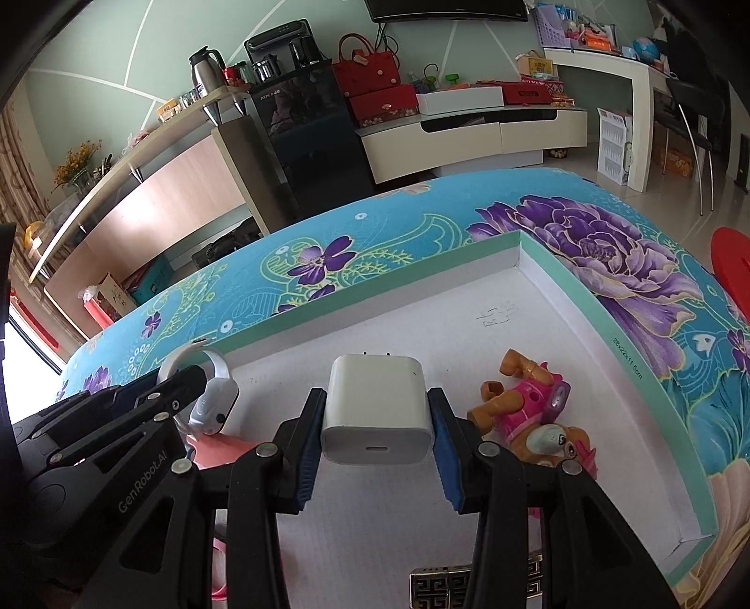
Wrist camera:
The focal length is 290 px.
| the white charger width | 3.8 cm |
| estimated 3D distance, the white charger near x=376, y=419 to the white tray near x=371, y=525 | 6.4 cm |
